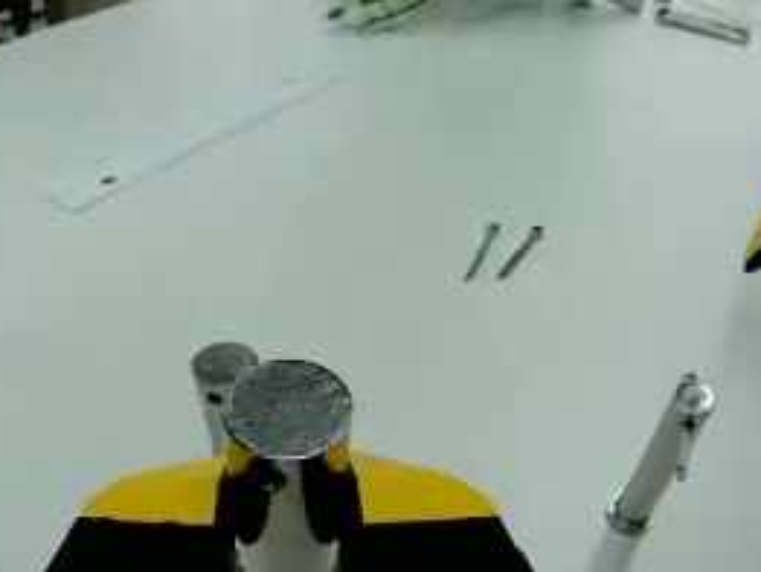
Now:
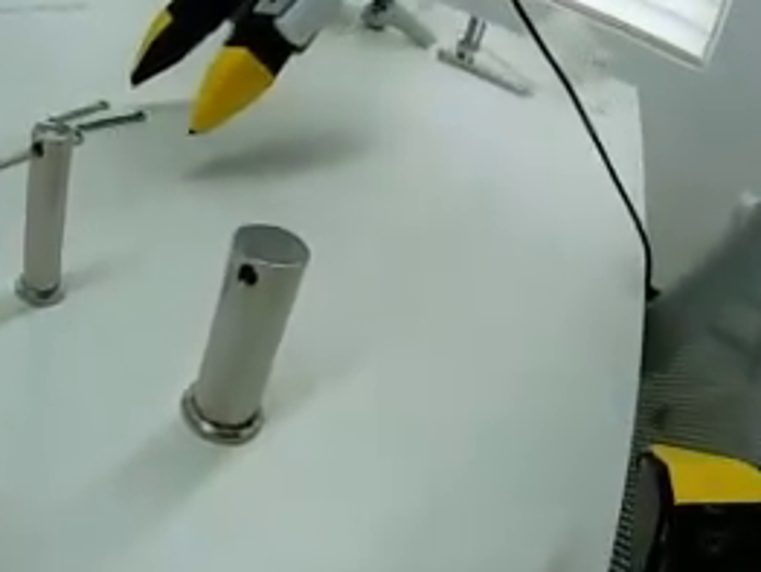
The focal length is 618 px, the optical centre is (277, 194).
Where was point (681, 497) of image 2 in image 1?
on the gripper
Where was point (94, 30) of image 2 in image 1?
[377, 114]
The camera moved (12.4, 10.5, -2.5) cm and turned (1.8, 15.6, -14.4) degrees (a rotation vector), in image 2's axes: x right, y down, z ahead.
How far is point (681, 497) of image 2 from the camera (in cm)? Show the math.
Same point in image 1: it moves with the camera, so can't triangulate
Depth: about 7.7 cm
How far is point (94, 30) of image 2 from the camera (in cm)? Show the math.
Same point in image 1: (377, 114)
Lens distortion: too large to triangulate
Depth: about 53.1 cm
